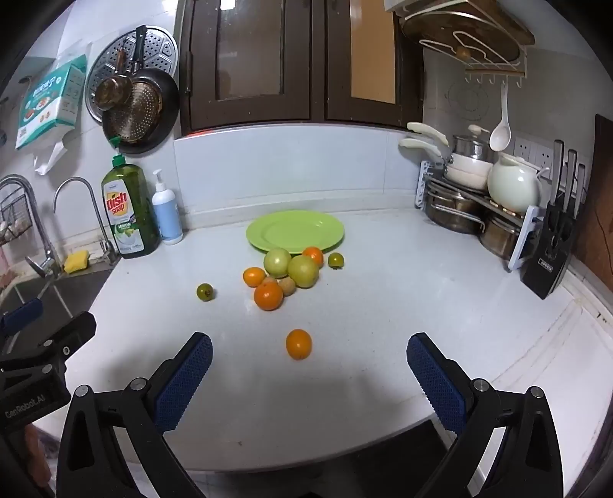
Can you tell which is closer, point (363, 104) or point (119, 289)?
point (119, 289)

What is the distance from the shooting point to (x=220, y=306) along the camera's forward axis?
348 mm

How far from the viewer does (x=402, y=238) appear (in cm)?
54.7

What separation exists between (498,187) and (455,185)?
0.152 m

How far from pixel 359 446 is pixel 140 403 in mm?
212

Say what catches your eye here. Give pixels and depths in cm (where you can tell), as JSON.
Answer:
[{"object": "white table", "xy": [420, 290], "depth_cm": 38.0}, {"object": "empty green plate", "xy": [295, 230], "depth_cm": 56.2}, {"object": "sink", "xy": [49, 293]}]

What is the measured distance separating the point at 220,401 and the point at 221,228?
1.543 ft

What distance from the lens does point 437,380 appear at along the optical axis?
7.3 cm

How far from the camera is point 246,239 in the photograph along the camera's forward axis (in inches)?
19.47

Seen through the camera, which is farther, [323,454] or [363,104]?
[363,104]

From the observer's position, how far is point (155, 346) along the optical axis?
272 mm

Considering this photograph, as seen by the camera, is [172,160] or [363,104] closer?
[172,160]

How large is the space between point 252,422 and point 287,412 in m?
0.039

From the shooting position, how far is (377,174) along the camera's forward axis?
2.174 ft

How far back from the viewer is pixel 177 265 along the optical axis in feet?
1.465

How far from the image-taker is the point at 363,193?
0.678 meters

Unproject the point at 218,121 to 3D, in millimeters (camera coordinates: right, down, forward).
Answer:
(-250, -390, 527)

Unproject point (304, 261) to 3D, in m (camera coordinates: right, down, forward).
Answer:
(-0.009, -0.004, 0.373)
